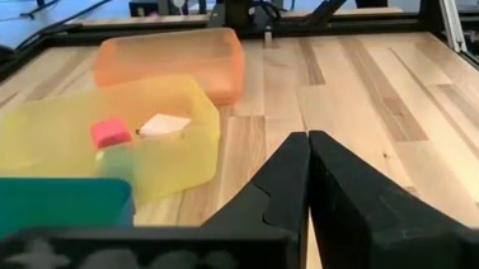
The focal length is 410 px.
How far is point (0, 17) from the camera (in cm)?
398.4
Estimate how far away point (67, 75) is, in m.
0.649
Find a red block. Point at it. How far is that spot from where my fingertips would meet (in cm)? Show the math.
Where the fingertips would meet: pixel (311, 150), depth ≈ 11.0 cm
Red block: pixel (111, 133), depth ≈ 41.4 cm
Forward = object depth − fingertip depth = 41.4 − 11.0 = 30.4 cm
Right of the fingertips ≈ -17.4 cm
Down from the fingertips ≈ 3.7 cm
Distance = √(forward² + right² + down²) = √(30.4² + (-17.4)² + 3.7²) = 35.2 cm
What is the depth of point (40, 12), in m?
4.017
